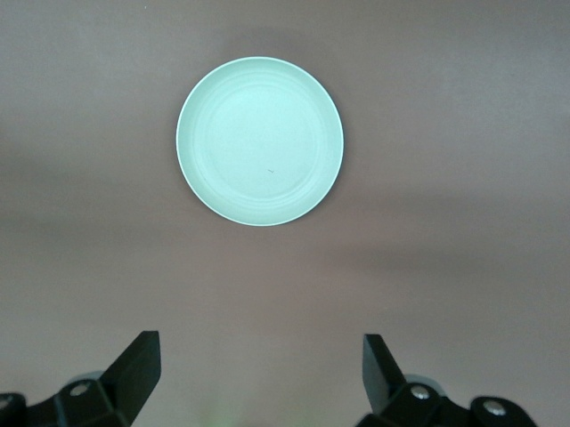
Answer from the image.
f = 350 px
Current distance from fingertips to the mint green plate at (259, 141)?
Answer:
approximately 36.2 cm
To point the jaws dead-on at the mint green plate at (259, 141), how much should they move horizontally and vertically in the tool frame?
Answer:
left 2.5 cm, up 12.4 cm
